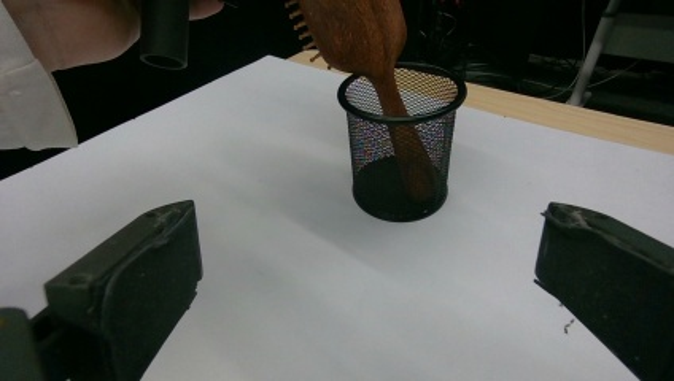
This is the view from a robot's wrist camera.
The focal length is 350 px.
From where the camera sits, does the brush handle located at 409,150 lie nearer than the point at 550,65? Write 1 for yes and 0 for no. 1
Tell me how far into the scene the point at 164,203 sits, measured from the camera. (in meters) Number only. 0.329
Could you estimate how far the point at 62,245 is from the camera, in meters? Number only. 0.300
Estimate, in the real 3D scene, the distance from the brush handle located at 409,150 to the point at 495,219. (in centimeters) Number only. 9.8
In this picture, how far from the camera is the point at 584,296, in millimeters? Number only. 73
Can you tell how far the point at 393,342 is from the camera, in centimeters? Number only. 20.8
